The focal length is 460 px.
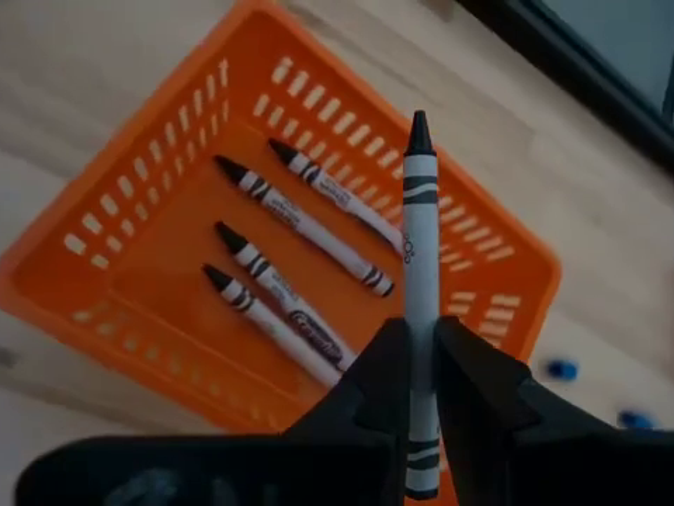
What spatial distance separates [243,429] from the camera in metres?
0.136

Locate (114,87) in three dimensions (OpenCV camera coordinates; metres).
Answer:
(-0.083, -0.062, 0.180)

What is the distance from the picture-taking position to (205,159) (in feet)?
0.604

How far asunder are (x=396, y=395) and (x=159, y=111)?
103 mm

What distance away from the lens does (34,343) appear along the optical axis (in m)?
0.163

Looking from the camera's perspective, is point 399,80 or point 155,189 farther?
point 399,80

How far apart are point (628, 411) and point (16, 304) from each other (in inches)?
11.99

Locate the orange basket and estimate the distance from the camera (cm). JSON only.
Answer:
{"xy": [72, 267], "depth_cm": 14.1}

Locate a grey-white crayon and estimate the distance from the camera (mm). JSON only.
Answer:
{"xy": [420, 241], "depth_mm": 99}

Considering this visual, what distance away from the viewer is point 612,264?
0.876 ft

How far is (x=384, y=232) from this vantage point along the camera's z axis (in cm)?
20.2

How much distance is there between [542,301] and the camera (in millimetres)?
171

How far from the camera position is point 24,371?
16.2cm

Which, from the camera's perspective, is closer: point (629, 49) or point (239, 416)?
point (239, 416)

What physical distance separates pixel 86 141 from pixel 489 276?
16.7 cm

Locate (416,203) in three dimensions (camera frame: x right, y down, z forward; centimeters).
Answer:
(1.8, -1.1, 9.9)

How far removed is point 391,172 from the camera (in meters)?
0.177

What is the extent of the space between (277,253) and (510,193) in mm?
135

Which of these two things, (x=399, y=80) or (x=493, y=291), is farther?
(x=399, y=80)
